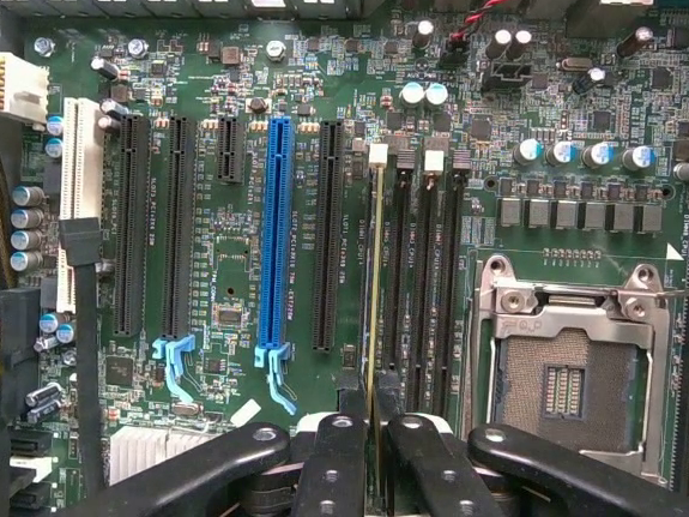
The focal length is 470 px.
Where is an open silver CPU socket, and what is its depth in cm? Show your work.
Pixel: (570, 374)
Endpoints: (471, 361), (665, 373)
Span in the image = √((665 - 471)² + (373 - 361)²) = 194 px
True span ≈ 7.4 cm
Distance = focal length × true span / span in the image = 470 × 7.4 / 194 = 17.9 cm
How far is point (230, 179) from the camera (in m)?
0.186
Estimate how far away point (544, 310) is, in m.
0.181
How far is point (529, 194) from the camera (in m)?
0.184
